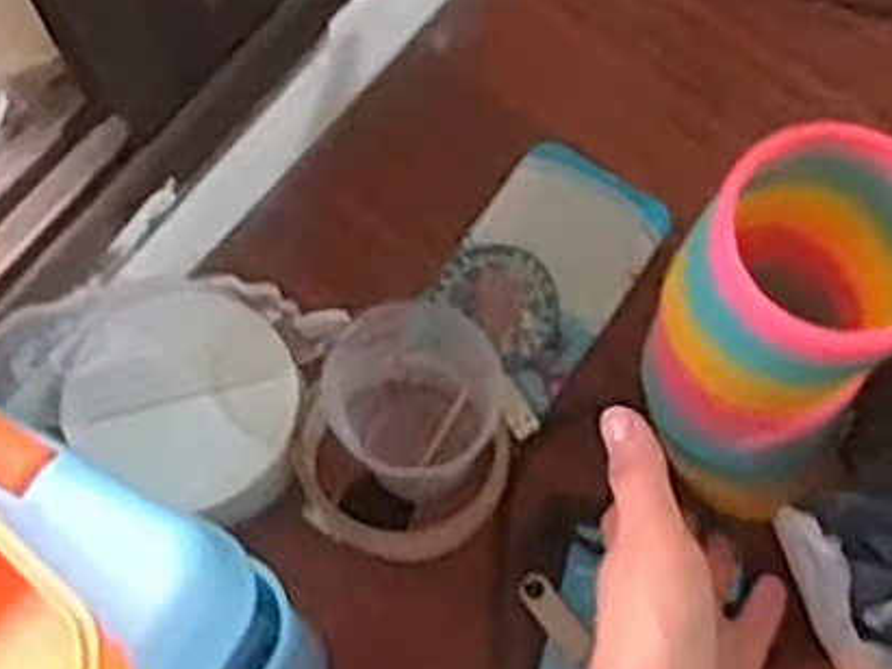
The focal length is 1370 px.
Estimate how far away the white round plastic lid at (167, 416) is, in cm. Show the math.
Edge pixels: (59, 401), (302, 401)
Real size ≈ 9.7 cm
Apparent size = 302 − 59 = 243 px
Distance from the camera = focal length × real size / apparent size = 1370 × 9.7 / 243 = 54.7 cm
